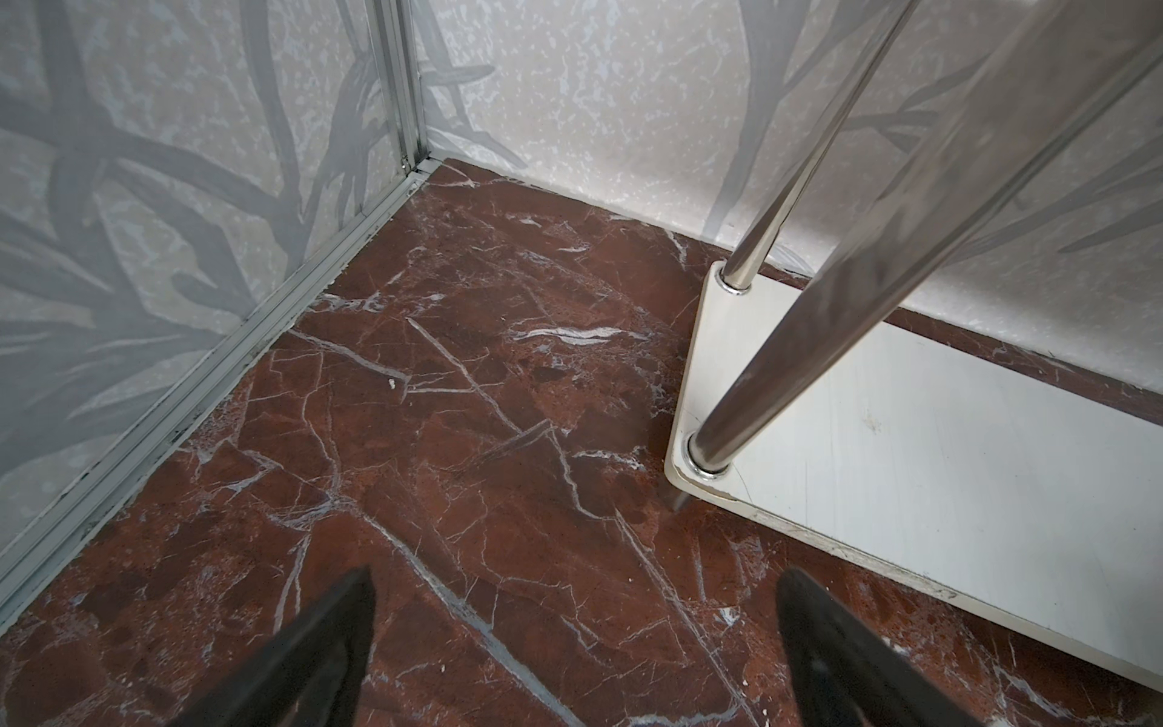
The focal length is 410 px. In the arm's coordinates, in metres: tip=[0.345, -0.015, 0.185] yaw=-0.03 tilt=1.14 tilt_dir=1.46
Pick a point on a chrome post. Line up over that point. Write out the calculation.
Chrome post: at (1036, 117)
Spot straight below the gripper: (520, 662)
Offset right in the picture ≈ 0.087 m
Offset up in the picture ≈ 0.076 m
Picture right, in the arm's axes = (cos(yaw), sin(yaw)) = (cos(-0.03), sin(-0.03)) = (1.000, -0.030)
Picture up, in the arm's axes = (-sin(yaw), cos(yaw)) = (0.030, 1.000)
Move = offset right · picture right + offset up · picture up = 0.087 · (1.000, -0.030) + 0.076 · (0.030, 1.000) = (0.089, 0.073) m
Goal = tip + move = (0.345, -0.015) + (0.089, 0.073) = (0.434, 0.058) m
Length of the move = √(0.089² + 0.073²) = 0.115 m
Lined up before moving (within 0.02 m)? 0.115 ≥ 0.02, so no
